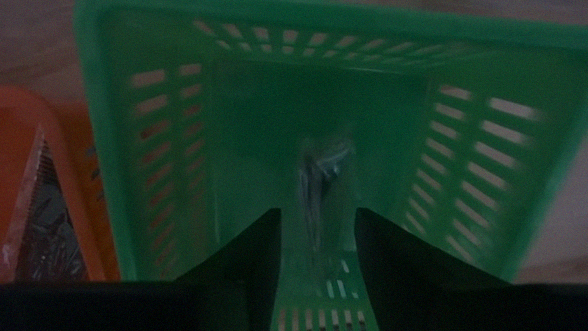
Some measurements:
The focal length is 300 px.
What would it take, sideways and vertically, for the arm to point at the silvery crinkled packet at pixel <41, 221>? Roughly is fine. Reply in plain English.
0.13 metres to the left and 0.01 metres down in the gripper's frame.
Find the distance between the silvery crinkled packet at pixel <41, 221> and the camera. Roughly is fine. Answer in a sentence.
Its depth is about 0.13 metres.
